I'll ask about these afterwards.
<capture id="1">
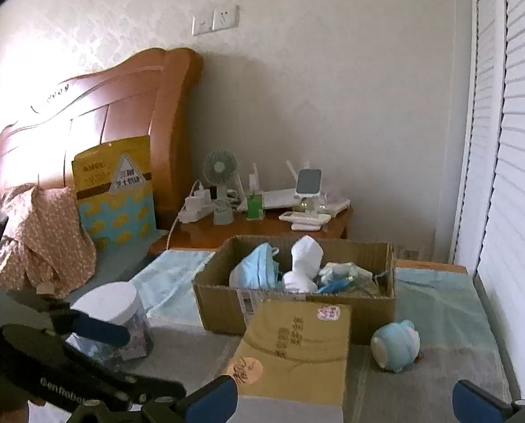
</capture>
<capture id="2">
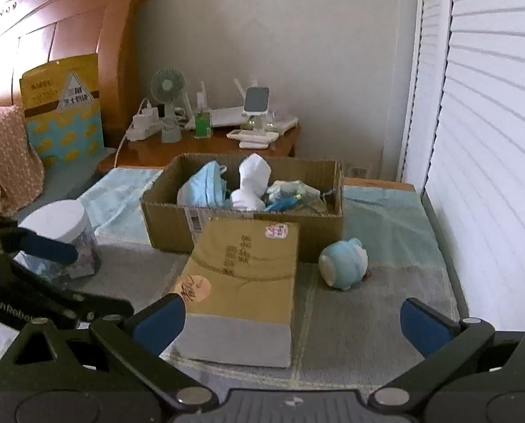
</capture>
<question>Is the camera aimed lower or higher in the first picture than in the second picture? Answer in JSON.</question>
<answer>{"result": "higher"}</answer>
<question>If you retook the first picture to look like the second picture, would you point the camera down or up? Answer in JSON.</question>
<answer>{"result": "down"}</answer>
